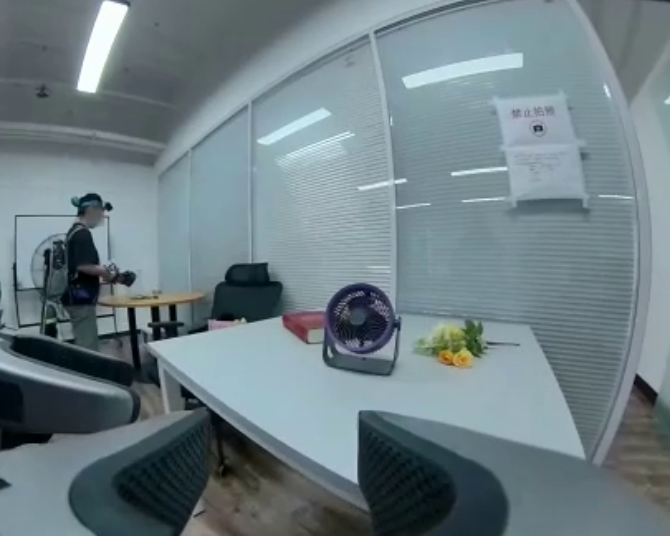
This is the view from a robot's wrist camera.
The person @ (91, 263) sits 109.4 centimetres from the camera.
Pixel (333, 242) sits 149.9 centimetres from the camera.
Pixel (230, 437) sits 121.9 centimetres from the camera.
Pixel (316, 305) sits 156.3 centimetres from the camera.
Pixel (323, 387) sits 46.4 centimetres from the camera.
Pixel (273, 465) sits 104.0 centimetres from the camera.
